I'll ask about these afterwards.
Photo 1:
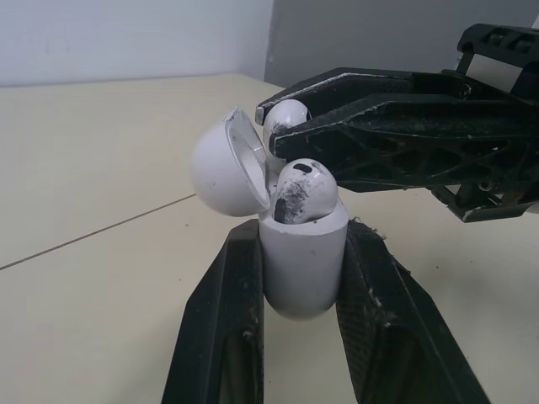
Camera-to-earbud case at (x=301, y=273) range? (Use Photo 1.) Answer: roughly 7.2 cm
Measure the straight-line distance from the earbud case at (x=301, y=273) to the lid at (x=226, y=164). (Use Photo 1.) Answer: roughly 2.8 cm
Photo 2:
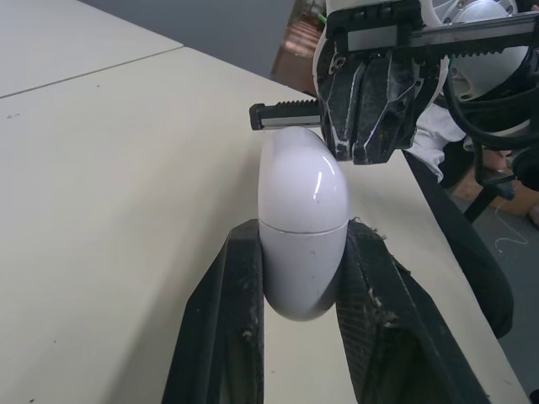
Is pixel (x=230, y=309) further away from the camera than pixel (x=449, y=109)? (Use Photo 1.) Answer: nope
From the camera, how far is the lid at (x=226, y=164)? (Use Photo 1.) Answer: roughly 6.7 cm
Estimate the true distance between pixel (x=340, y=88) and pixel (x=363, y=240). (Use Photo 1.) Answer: roughly 5.0 cm
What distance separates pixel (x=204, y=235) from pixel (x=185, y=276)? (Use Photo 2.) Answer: roughly 3.5 cm
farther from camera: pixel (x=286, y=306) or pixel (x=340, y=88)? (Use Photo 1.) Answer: pixel (x=340, y=88)
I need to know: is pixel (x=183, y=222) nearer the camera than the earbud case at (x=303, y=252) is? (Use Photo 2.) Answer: nope
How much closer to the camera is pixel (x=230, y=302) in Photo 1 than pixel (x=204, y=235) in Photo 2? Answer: 14.5 cm
